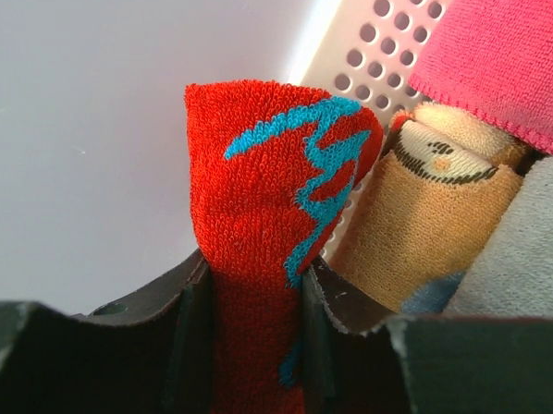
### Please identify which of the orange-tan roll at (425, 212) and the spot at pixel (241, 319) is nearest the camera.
The spot at pixel (241, 319).

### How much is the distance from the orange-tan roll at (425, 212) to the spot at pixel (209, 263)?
Approximately 0.081 meters.

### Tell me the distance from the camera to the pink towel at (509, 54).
Approximately 0.118 meters.

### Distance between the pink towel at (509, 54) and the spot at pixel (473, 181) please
Approximately 0.043 meters.

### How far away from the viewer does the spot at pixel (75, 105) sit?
Approximately 0.138 meters.

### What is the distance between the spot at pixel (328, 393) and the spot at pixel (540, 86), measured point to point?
Approximately 0.112 meters.

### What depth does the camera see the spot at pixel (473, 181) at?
Approximately 0.127 meters.

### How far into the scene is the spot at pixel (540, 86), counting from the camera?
Approximately 0.112 meters.

